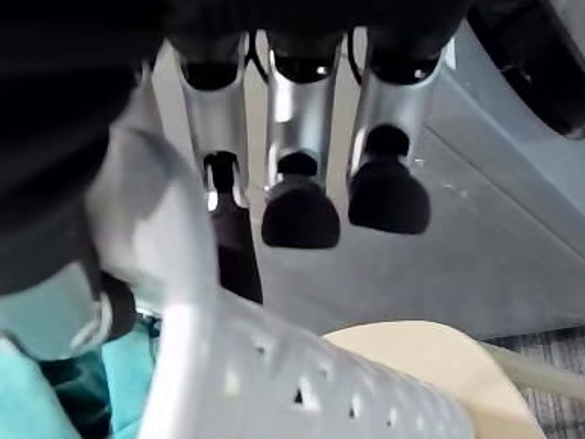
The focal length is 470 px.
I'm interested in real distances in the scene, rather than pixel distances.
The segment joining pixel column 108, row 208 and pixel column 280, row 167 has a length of 7cm.
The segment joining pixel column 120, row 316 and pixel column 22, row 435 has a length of 10cm.
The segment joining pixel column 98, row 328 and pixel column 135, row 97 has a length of 4cm.
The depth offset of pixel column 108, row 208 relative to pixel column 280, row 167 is -7cm.
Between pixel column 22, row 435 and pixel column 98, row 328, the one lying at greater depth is pixel column 22, row 435.
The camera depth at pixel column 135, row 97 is 7cm.
